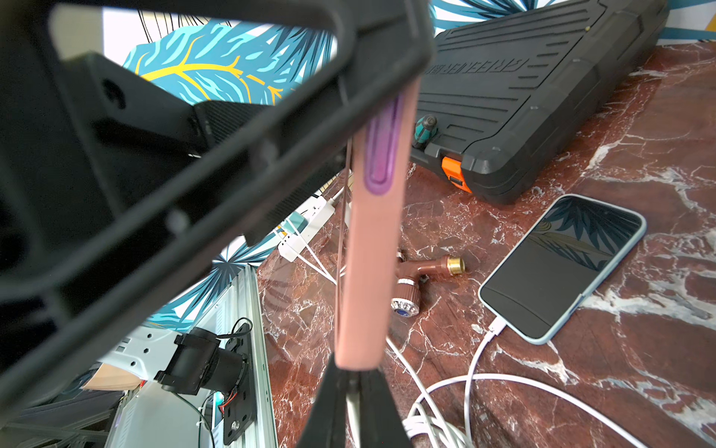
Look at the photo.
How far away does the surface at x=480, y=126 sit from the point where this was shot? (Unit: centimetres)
32.6
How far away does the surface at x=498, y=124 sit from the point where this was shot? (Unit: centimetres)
30.8
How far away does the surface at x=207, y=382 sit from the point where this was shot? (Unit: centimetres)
42.7
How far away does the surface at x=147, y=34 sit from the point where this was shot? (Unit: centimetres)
47.4
